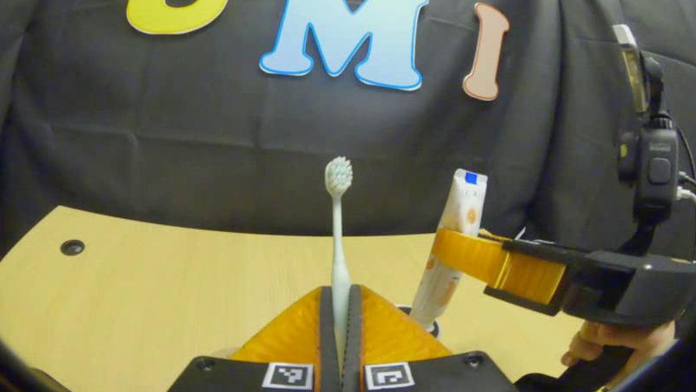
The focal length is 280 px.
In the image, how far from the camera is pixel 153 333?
0.284 m

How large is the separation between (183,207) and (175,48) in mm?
481

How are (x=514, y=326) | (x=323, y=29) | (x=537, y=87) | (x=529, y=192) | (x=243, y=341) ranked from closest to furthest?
(x=243, y=341) → (x=514, y=326) → (x=323, y=29) → (x=537, y=87) → (x=529, y=192)

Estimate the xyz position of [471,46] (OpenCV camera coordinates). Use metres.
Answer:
(0.392, -0.513, 0.684)

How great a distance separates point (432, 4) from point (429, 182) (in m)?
0.632

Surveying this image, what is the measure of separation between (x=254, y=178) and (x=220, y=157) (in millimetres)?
108

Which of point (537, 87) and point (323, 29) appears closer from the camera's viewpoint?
point (323, 29)

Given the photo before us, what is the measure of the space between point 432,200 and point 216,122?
2.242ft

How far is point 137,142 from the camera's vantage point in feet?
1.849

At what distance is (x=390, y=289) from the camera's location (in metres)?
0.527

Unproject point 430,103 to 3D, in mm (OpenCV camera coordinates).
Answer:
(242, -296, 737)

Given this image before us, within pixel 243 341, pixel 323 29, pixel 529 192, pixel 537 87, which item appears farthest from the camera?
pixel 529 192

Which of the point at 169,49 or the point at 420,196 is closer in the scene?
the point at 169,49

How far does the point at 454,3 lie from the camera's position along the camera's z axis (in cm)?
62.2

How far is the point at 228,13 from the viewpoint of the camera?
1.670 feet

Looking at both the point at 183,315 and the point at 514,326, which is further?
the point at 514,326

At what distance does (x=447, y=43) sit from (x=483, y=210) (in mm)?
602

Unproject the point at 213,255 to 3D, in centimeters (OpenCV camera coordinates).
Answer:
(-27.5, 14.8, 51.6)

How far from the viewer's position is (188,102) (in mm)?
571

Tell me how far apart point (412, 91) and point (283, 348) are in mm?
764

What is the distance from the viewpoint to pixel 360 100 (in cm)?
68.5

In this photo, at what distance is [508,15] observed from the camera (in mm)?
671

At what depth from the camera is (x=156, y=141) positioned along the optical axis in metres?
0.580
